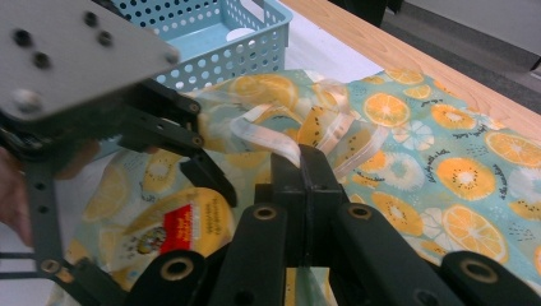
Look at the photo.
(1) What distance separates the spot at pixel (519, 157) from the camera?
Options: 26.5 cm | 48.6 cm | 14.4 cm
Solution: 26.5 cm
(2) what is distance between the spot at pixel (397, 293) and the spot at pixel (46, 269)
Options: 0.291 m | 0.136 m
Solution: 0.136 m
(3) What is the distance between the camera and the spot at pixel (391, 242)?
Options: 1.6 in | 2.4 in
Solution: 2.4 in
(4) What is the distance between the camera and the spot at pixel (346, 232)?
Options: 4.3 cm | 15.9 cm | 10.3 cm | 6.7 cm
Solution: 6.7 cm
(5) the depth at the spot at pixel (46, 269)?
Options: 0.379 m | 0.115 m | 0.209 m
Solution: 0.115 m
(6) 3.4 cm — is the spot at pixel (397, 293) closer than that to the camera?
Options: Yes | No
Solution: No
